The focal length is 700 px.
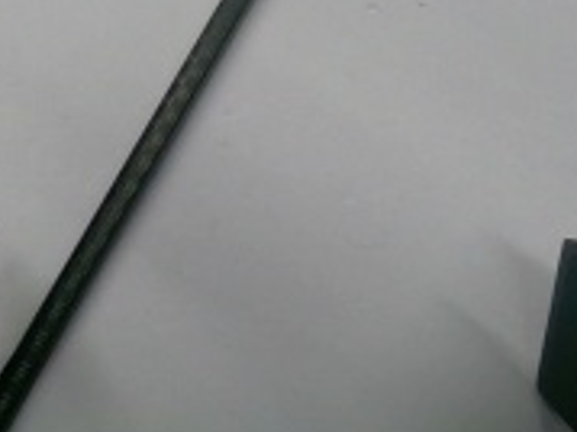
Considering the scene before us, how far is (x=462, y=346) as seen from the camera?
115 mm

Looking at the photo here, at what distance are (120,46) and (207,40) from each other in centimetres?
1.6

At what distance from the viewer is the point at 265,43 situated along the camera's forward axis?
13.3 cm

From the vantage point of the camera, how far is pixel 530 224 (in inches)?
4.93

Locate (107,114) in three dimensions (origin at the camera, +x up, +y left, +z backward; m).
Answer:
(0.018, 0.032, -0.121)

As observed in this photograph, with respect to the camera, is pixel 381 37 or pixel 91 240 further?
pixel 381 37

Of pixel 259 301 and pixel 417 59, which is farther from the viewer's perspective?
pixel 417 59

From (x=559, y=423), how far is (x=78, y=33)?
105mm

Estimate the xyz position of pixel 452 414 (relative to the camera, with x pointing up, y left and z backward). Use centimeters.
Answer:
(-3.0, -2.5, -11.1)

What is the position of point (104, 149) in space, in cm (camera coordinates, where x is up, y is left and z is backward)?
(1.1, 3.2, -11.9)

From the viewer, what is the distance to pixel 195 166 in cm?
12.0

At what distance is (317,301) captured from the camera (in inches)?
4.49

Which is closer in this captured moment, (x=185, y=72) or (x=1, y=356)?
(x=1, y=356)

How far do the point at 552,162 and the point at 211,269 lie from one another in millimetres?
64

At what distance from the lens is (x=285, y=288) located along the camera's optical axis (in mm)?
114

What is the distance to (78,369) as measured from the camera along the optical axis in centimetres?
10.4

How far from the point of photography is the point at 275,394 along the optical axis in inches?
4.24

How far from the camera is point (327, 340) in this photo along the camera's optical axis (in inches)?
4.41

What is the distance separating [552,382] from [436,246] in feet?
0.089

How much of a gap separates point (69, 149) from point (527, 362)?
0.271 feet

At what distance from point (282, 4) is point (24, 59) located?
50 mm
